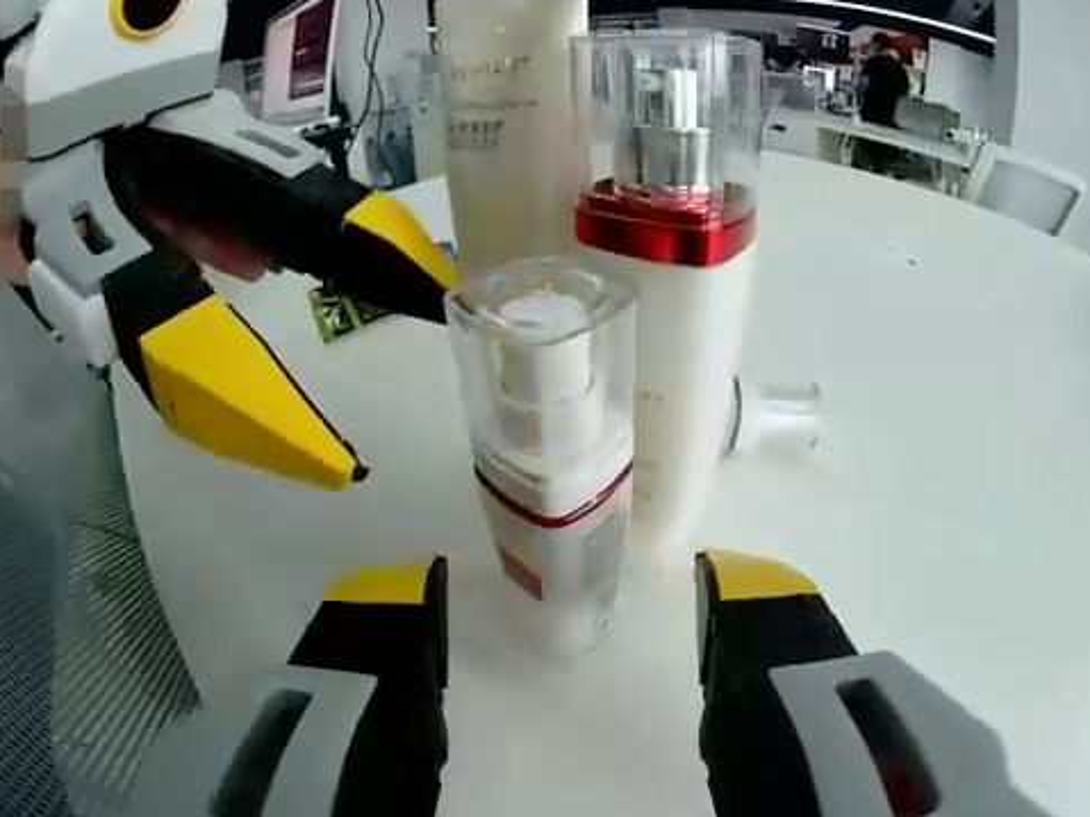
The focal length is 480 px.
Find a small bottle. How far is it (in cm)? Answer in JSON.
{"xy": [540, 324], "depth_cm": 7.4}
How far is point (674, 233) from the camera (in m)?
0.10
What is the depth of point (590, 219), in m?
0.11
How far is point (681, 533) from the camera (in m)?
0.15
